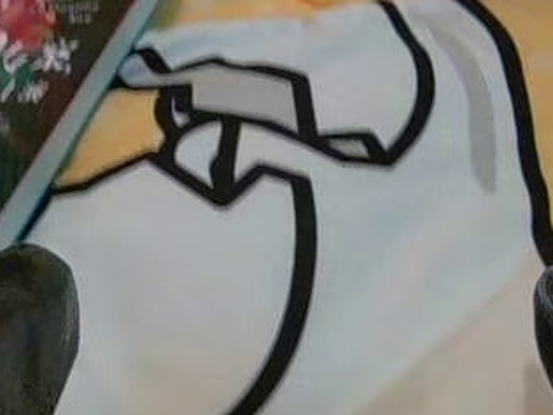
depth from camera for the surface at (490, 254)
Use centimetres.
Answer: Somewhere near 19.3 centimetres.
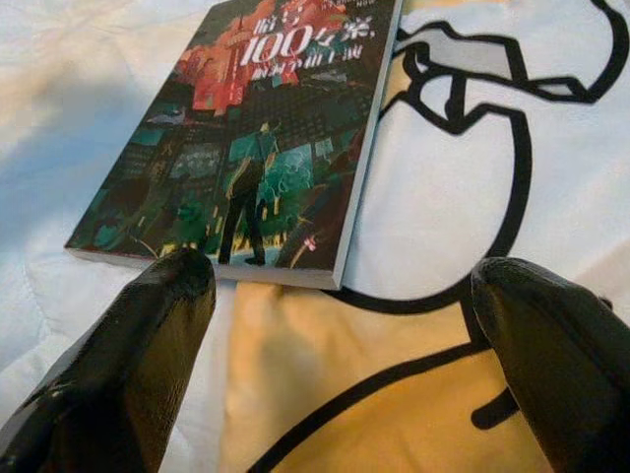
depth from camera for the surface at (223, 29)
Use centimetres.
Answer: Somewhere near 25.1 centimetres.
